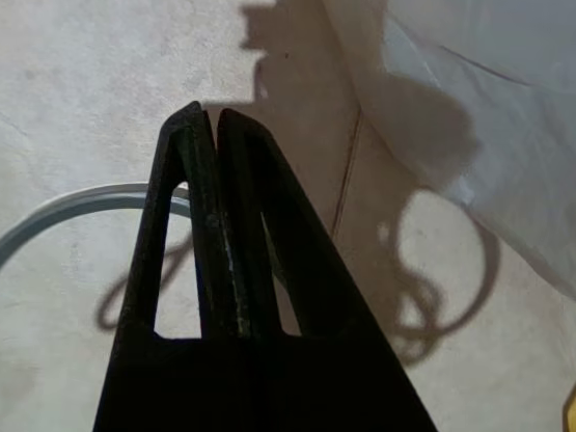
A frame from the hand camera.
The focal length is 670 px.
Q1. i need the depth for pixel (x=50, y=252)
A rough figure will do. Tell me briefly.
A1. Pixel (x=50, y=252) lies at roughly 42 centimeters from the camera.

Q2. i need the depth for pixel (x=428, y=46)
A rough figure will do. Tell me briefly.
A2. Pixel (x=428, y=46) lies at roughly 30 centimeters from the camera.

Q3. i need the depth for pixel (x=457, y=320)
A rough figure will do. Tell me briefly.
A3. Pixel (x=457, y=320) lies at roughly 44 centimeters from the camera.

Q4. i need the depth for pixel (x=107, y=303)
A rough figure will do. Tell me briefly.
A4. Pixel (x=107, y=303) lies at roughly 43 centimeters from the camera.

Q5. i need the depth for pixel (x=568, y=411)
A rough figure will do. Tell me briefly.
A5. Pixel (x=568, y=411) lies at roughly 45 centimeters from the camera.

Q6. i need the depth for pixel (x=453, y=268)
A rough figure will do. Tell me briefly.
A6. Pixel (x=453, y=268) lies at roughly 43 centimeters from the camera.

